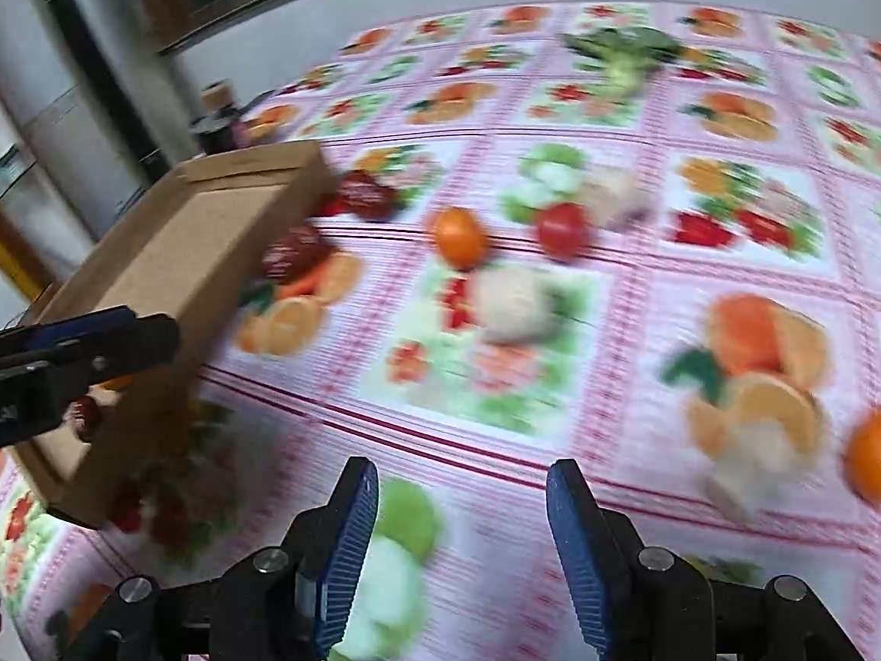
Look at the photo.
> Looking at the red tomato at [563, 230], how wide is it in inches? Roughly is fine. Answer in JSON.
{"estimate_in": 1}
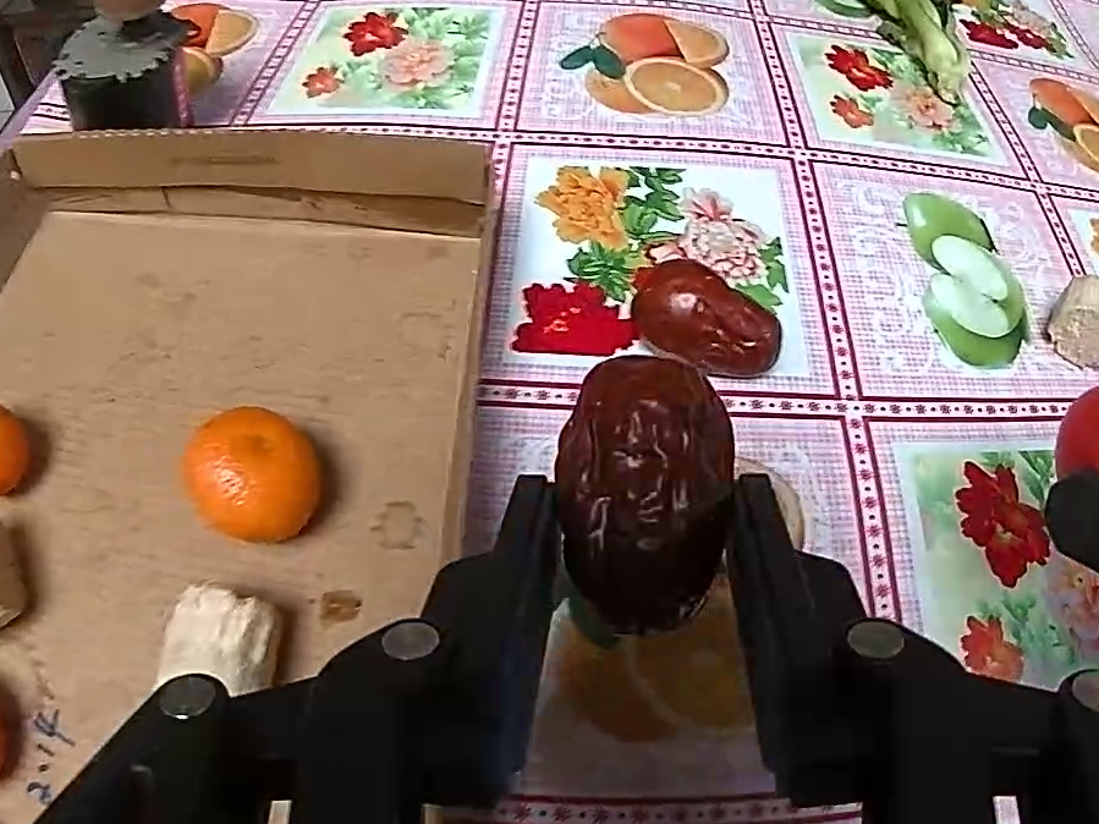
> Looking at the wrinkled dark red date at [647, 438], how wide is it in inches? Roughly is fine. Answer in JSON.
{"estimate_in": 1}
